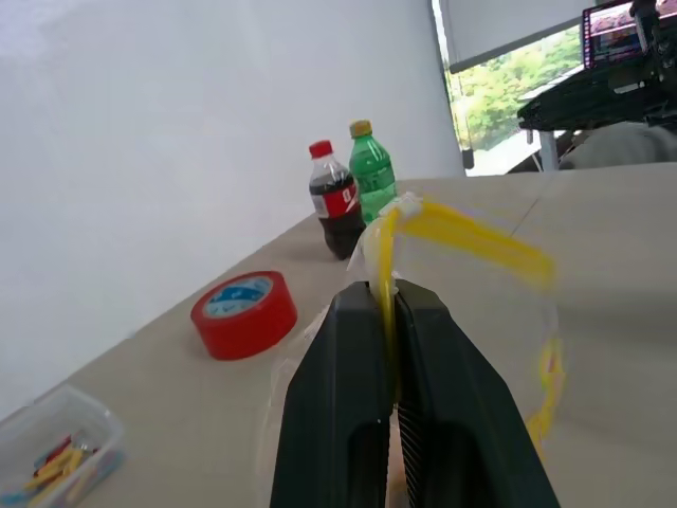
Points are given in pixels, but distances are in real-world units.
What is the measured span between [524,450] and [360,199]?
22.68 inches

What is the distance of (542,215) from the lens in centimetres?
53.0

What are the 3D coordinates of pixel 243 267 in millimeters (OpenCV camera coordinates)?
(-152, 16, 672)

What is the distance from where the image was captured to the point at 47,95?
2.002 ft

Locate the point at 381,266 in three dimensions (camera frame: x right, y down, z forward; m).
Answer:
(0.009, 0.002, 0.090)

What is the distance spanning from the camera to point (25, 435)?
0.402 m

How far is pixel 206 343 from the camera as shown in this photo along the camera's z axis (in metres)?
0.456

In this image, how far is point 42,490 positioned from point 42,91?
550mm

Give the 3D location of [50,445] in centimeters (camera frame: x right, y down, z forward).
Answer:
(-26.4, 17.2, 37.9)

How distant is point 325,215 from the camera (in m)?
0.563

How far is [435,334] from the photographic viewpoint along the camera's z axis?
0.070 m

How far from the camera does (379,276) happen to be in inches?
3.47

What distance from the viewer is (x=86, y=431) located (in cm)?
38.3

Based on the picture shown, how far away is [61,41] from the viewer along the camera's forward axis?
2.027ft

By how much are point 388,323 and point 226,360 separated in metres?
0.405

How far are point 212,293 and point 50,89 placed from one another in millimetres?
417

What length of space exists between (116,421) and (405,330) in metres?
0.415

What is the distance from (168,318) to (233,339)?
199mm
